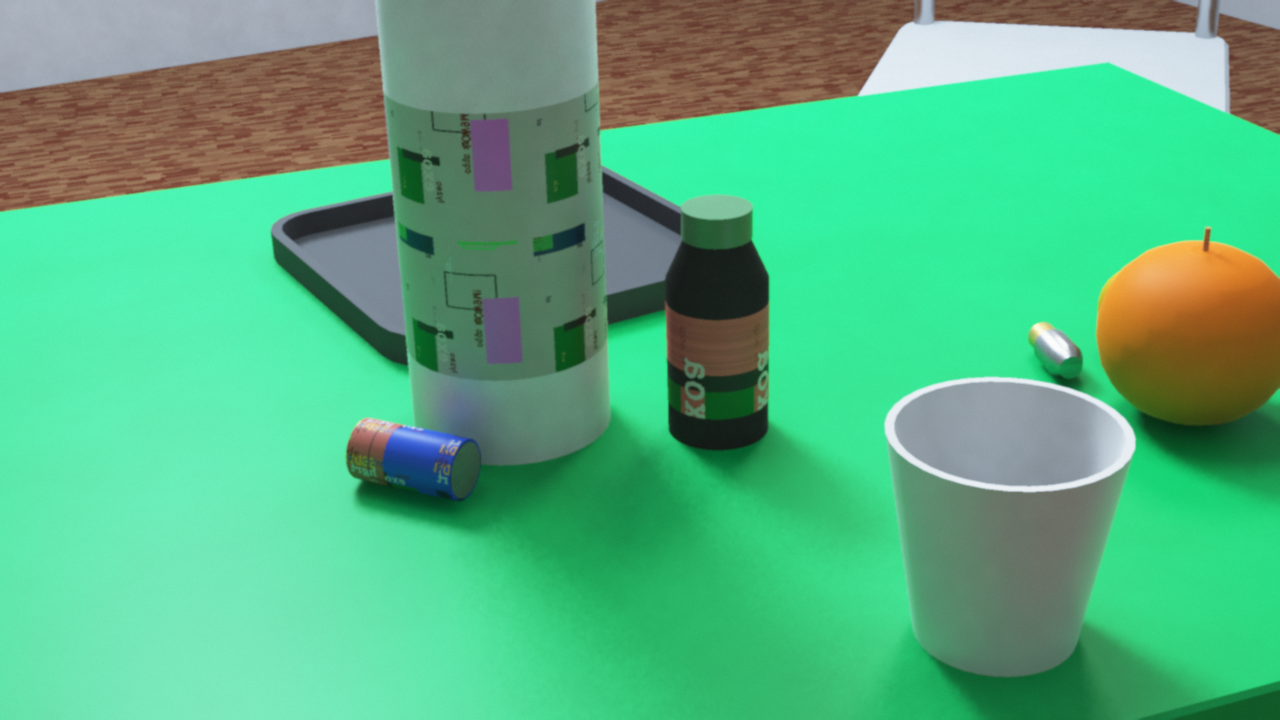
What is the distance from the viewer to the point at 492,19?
25.90 inches

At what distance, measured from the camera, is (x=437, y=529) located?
69.2 centimetres

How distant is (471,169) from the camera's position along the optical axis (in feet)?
2.242

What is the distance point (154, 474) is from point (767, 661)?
0.953 ft

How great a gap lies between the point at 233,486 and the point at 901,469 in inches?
11.79

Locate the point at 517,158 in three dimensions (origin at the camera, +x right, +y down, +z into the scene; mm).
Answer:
(-48, -79, 683)

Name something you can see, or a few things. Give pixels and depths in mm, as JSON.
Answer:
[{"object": "bottle", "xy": [717, 328], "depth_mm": 722}, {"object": "cup", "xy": [1000, 542], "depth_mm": 561}]

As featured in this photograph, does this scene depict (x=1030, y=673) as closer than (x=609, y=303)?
Yes

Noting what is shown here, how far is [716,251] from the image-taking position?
0.715 meters

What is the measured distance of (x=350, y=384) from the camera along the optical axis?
81.5 centimetres

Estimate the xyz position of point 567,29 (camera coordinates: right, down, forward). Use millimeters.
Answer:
(-28, -128, 675)

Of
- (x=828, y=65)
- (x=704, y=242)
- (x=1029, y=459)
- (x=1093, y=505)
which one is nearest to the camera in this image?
(x=1093, y=505)

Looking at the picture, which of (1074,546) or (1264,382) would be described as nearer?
(1074,546)

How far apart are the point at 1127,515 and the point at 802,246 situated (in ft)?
1.034

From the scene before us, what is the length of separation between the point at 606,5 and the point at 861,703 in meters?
4.059

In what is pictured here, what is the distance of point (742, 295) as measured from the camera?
2.355ft

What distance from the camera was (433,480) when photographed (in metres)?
0.701

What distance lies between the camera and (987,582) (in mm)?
572
